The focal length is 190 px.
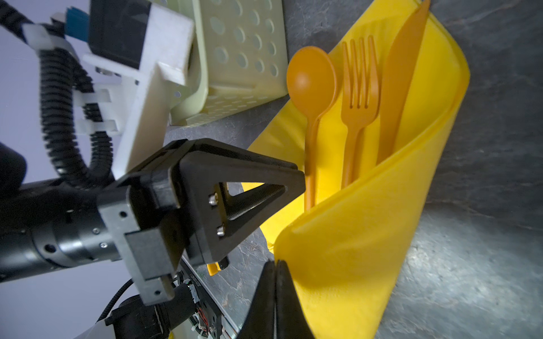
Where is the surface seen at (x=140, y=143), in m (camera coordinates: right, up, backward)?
(-0.073, 0.010, -0.104)

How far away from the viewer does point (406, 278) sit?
0.403 ft

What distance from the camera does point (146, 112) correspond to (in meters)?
0.101

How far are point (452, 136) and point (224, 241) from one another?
143mm

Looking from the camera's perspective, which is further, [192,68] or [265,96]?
[265,96]

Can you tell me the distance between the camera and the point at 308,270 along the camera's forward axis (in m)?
0.092

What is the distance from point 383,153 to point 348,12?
0.089 meters

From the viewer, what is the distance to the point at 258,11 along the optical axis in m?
0.135

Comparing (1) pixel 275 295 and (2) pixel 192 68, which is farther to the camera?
(2) pixel 192 68

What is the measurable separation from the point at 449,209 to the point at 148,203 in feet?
0.527

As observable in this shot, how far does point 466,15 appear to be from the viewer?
0.088 m

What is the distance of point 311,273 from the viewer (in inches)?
3.63

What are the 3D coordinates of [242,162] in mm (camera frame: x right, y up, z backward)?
(-21, 0, -127)

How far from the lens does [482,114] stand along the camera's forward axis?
0.294 ft

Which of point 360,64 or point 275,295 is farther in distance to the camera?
point 360,64

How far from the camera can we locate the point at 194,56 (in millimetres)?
108

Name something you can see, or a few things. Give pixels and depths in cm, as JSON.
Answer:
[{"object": "basket", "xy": [243, 43], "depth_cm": 12.6}, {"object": "spoon", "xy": [312, 79], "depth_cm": 13.4}]

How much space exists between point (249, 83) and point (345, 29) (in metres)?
0.072
